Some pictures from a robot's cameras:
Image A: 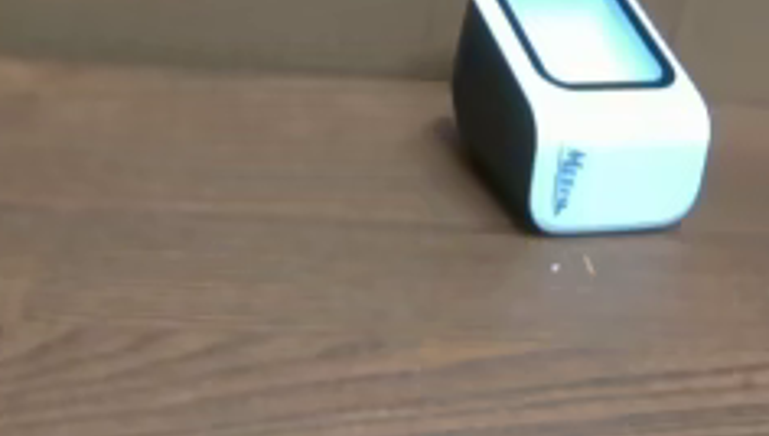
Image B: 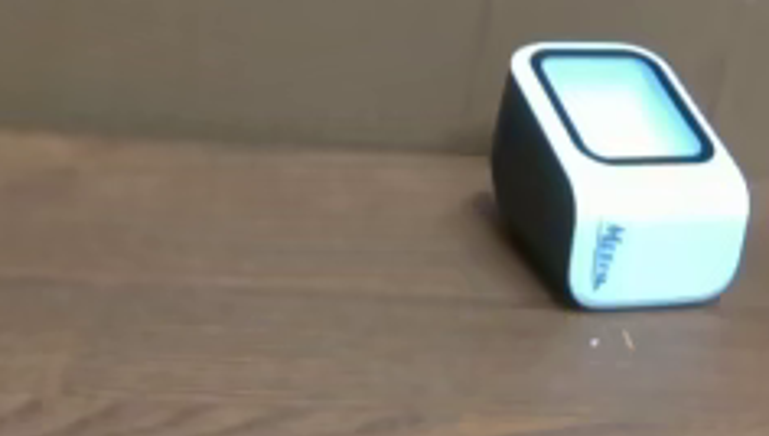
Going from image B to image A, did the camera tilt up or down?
down
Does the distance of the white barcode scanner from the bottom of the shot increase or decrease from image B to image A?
increase
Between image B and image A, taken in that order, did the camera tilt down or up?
down
